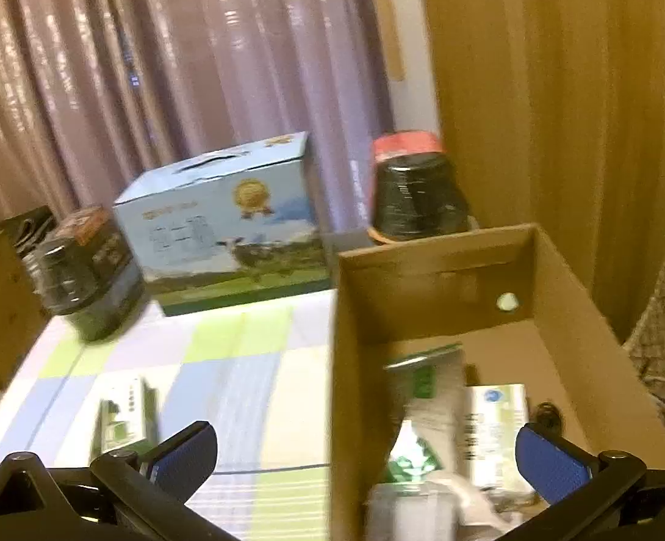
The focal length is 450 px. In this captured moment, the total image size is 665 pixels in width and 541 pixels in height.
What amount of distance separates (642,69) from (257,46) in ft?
3.781

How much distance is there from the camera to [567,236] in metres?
0.798

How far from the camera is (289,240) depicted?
2.012 feet

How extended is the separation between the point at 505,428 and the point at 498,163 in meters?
0.498

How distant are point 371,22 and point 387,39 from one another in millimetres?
408

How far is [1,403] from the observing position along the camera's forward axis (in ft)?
1.944

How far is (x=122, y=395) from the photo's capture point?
0.511 m

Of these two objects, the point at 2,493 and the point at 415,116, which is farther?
the point at 415,116

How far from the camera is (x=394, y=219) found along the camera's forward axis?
54.9cm

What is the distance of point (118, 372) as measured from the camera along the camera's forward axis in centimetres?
60.4

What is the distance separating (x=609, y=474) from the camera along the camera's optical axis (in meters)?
0.070

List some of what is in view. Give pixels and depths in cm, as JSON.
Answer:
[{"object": "cardboard box", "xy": [563, 285], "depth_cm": 38.8}, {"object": "wooden door", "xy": [551, 77], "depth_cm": 64.1}]

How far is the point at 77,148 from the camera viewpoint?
150.8 cm

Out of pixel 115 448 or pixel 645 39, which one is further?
pixel 645 39

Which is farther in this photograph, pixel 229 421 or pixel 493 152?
pixel 493 152

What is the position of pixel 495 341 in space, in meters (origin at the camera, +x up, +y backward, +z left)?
(-0.080, -0.497, -0.186)

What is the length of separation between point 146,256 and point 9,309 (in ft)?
3.287

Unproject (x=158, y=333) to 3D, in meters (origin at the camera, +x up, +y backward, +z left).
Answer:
(-0.091, -0.663, 0.269)
